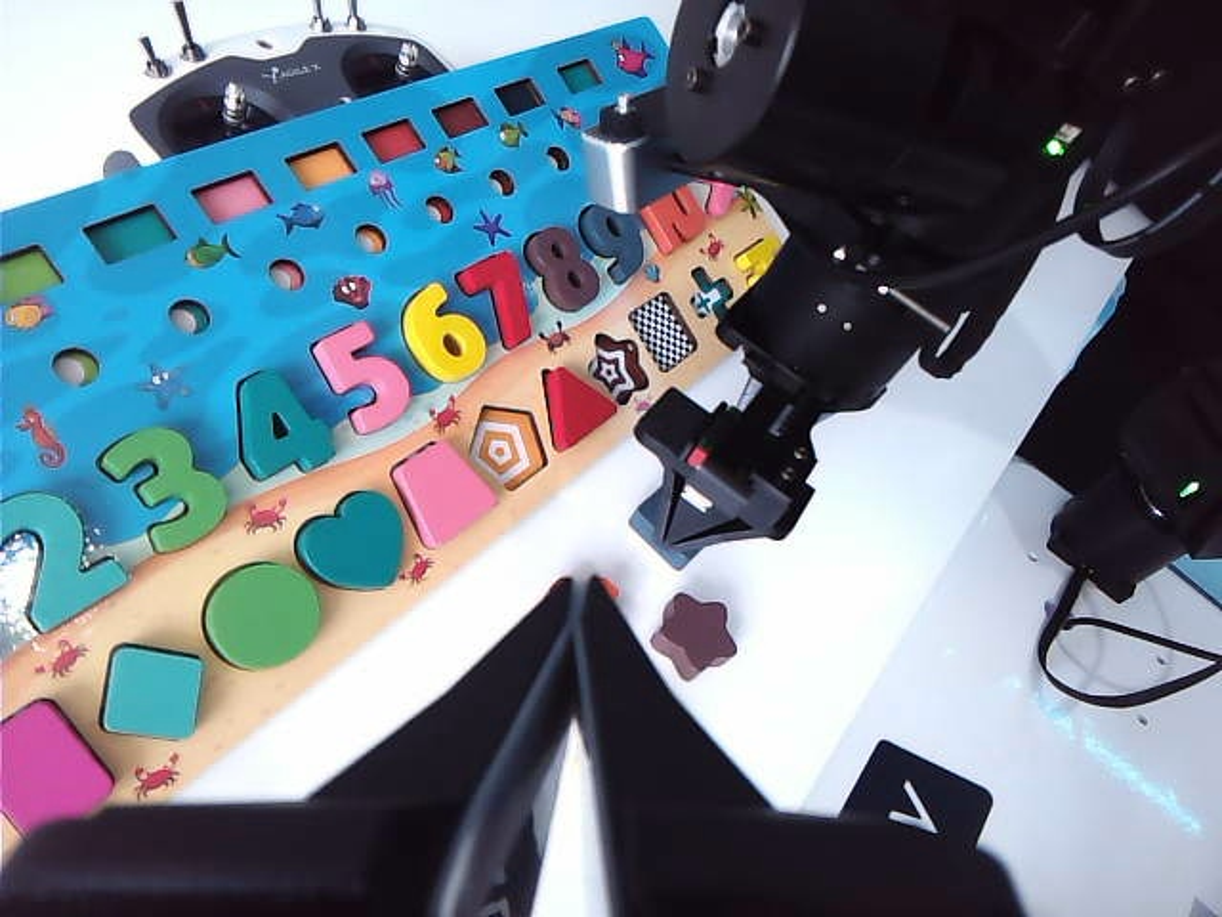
distance camera the brown star block at (692, 637)
(in m) 0.362m.
How wide does the brown star block at (692, 637) measure, in m? 0.035m.
